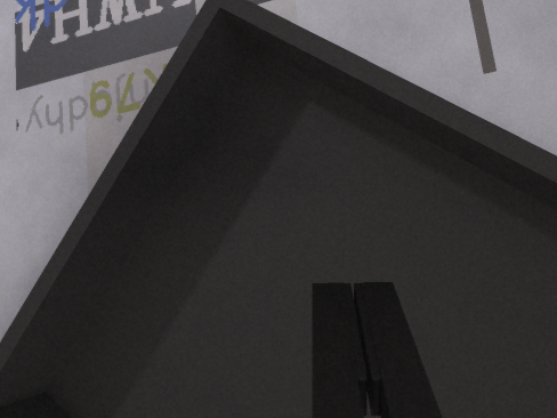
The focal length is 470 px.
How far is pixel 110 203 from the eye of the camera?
204 mm

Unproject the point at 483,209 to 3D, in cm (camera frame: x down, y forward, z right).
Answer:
(0.0, 18.5, 8.2)

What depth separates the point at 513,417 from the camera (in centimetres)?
17.4

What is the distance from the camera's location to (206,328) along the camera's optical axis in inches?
8.63

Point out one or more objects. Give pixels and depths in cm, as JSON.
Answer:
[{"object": "tray", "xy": [352, 190], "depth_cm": 20.3}]

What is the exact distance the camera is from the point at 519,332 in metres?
0.176

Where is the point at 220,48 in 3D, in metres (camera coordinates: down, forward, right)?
(-0.070, 0.206, -0.025)

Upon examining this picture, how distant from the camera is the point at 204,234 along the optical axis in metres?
0.225

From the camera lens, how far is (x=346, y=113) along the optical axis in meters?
0.208

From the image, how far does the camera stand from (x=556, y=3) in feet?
0.609

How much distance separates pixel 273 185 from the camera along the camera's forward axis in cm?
21.6
